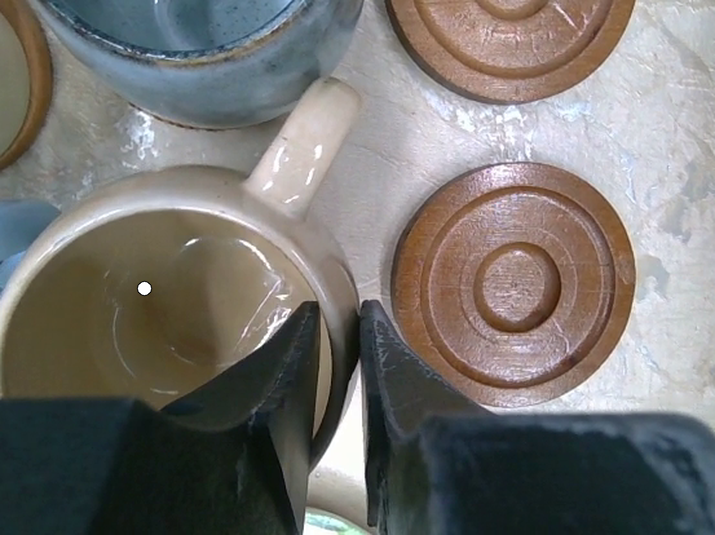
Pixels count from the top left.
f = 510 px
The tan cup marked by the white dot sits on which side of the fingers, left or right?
left
